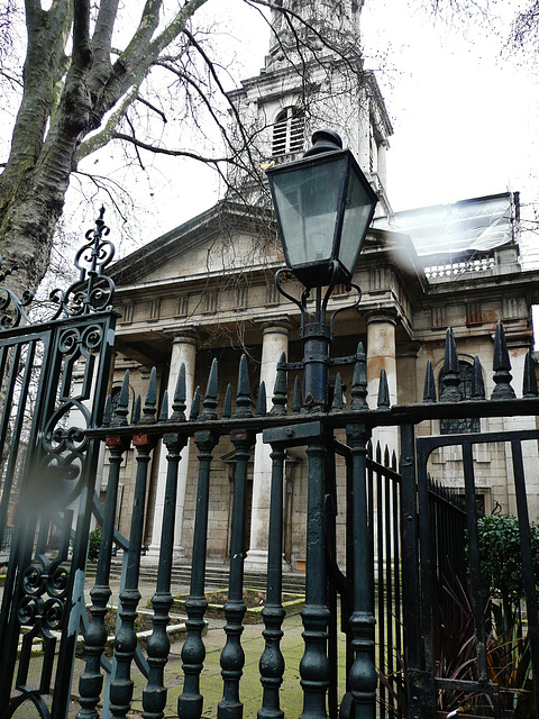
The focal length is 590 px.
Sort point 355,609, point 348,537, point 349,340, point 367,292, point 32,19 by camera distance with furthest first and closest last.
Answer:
point 349,340 → point 367,292 → point 32,19 → point 348,537 → point 355,609

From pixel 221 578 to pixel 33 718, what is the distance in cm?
1181

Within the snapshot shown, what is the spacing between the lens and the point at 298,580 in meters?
14.8

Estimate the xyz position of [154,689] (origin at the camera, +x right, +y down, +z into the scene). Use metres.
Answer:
(-0.46, 1.32, 2.35)

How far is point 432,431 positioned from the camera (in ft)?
53.8

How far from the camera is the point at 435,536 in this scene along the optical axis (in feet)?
14.3

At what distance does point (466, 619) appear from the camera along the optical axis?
4215 millimetres

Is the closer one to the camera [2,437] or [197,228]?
[2,437]

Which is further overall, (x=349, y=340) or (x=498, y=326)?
(x=349, y=340)

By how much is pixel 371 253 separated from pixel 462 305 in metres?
4.16

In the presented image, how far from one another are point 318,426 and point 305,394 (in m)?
0.20

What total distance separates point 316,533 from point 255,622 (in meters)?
7.10

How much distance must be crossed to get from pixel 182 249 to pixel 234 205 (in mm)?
9020

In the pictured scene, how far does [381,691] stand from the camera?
12.0ft

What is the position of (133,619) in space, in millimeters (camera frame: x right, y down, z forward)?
(-612, 1165, 2627)

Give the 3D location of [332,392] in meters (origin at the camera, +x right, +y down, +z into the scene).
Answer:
(0.30, 0.16, 2.75)

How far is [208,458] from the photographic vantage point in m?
2.57

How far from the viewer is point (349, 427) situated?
2346mm

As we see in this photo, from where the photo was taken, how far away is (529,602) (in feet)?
6.89

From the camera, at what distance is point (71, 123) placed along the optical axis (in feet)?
21.1

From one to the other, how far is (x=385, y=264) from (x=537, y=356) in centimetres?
650

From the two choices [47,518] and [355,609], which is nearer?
[355,609]

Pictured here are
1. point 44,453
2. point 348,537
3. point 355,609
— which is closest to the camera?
point 355,609
